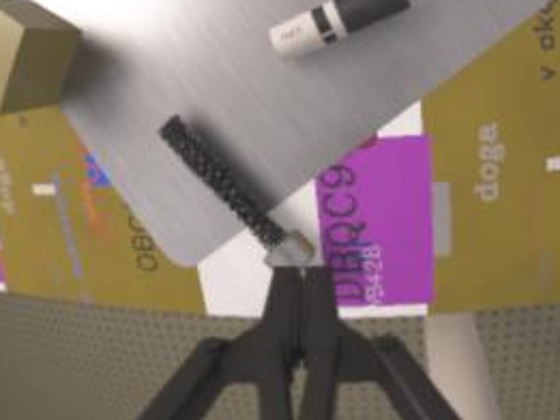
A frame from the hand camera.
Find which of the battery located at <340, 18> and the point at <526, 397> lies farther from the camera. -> the point at <526, 397>
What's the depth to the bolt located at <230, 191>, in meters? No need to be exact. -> 0.23 m
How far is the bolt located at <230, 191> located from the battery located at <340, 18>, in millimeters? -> 99 mm
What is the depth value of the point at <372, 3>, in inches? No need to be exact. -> 7 in
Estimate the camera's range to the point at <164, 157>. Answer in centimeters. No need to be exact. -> 25 cm
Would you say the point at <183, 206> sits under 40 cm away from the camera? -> yes
